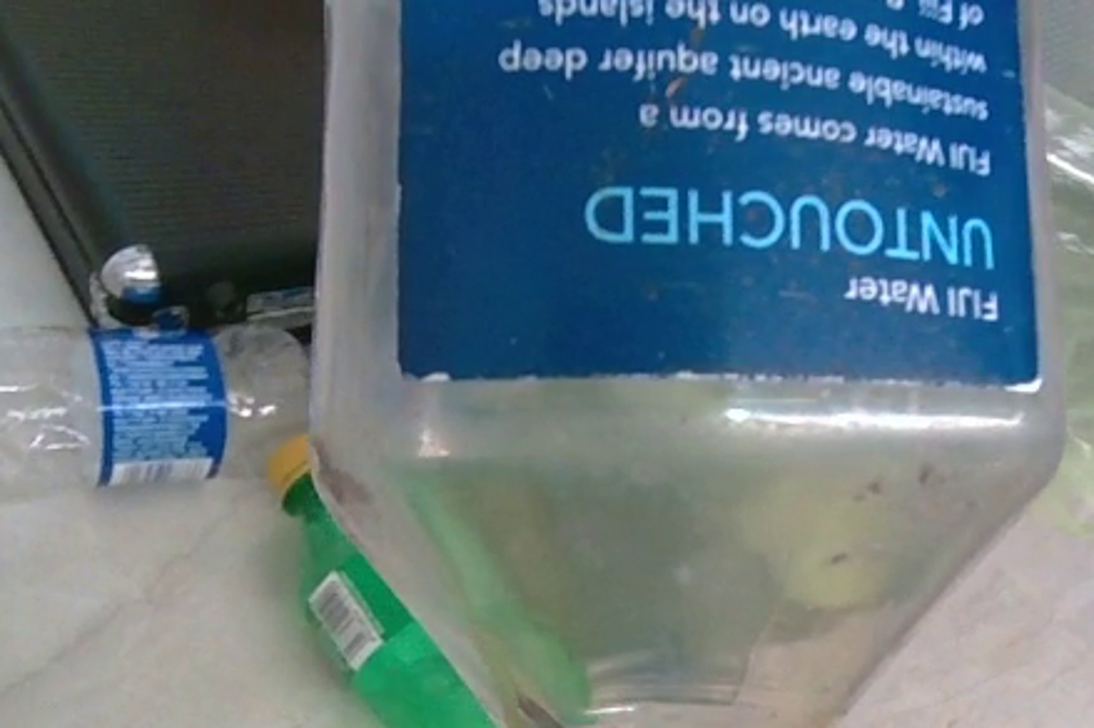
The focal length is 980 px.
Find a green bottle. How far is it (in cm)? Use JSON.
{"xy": [372, 634], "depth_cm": 32.8}
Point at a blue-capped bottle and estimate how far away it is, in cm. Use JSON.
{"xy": [686, 392], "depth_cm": 5.6}
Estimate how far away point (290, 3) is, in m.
0.49
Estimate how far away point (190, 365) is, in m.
0.35
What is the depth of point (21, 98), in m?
0.39
